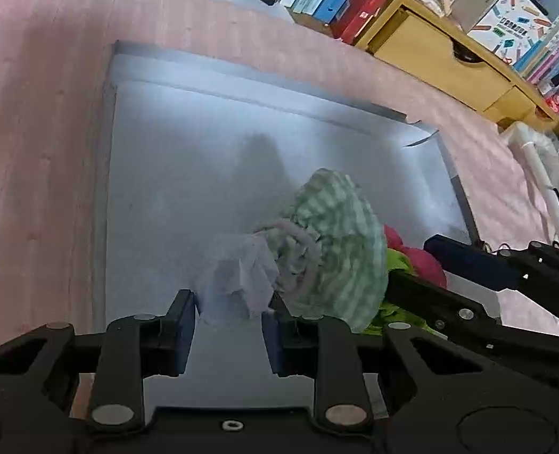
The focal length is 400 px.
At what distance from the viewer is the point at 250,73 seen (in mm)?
260

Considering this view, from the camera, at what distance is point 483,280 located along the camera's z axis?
0.200 m

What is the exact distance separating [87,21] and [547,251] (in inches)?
13.45

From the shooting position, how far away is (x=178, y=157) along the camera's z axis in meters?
0.230

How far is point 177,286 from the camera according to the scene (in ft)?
0.652

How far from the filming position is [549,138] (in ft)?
1.809

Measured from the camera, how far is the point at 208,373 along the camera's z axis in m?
0.186

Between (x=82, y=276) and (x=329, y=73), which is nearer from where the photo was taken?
(x=82, y=276)

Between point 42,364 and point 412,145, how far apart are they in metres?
0.354

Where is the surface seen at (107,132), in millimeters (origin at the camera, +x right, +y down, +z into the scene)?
(-95, -53, 204)

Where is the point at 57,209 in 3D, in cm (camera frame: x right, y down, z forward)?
(-11.3, -0.8, 18.1)

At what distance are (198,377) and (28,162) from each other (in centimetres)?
14.4

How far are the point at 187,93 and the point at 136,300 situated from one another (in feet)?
0.469

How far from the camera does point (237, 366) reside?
0.195 m

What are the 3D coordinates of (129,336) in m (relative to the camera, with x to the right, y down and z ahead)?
(-0.035, 0.026, 0.087)

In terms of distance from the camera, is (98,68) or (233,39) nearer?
(98,68)

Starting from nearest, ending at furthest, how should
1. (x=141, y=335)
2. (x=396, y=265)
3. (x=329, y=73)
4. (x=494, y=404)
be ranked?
(x=494, y=404)
(x=141, y=335)
(x=396, y=265)
(x=329, y=73)

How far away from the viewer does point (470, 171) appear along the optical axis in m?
0.422

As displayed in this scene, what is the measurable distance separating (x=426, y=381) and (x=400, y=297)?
12.0 cm

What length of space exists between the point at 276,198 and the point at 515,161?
44.8cm

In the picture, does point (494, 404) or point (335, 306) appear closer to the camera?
point (494, 404)

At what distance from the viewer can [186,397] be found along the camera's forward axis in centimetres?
17.7

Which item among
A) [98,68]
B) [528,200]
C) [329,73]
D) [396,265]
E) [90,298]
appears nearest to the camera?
[90,298]
